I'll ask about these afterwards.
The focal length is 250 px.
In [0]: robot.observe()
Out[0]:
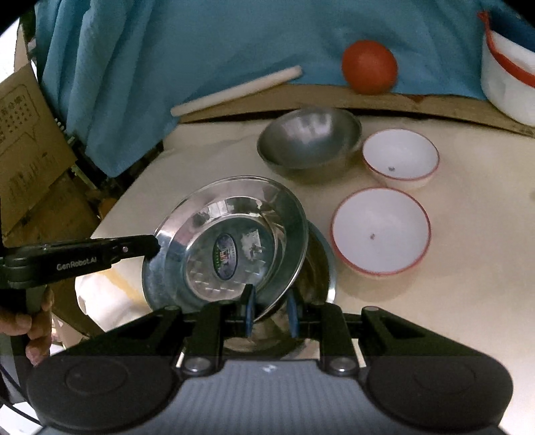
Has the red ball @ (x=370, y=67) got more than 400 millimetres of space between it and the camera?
no

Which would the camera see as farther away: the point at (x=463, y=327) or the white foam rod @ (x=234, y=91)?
white foam rod @ (x=234, y=91)

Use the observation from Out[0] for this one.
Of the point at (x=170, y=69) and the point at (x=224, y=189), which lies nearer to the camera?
point at (x=224, y=189)

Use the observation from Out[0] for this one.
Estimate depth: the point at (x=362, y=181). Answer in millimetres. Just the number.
273

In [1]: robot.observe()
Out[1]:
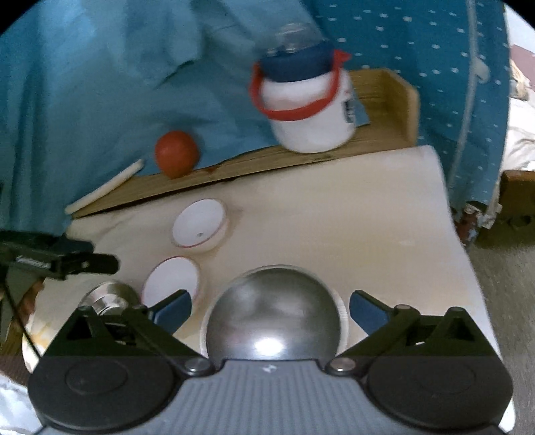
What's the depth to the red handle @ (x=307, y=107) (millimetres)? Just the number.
218

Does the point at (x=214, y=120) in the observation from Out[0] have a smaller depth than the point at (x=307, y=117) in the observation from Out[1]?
no

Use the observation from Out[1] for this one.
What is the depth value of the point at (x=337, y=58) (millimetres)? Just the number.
202

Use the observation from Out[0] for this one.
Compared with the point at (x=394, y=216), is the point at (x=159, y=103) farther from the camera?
yes

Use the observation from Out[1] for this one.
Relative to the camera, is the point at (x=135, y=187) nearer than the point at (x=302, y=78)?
no

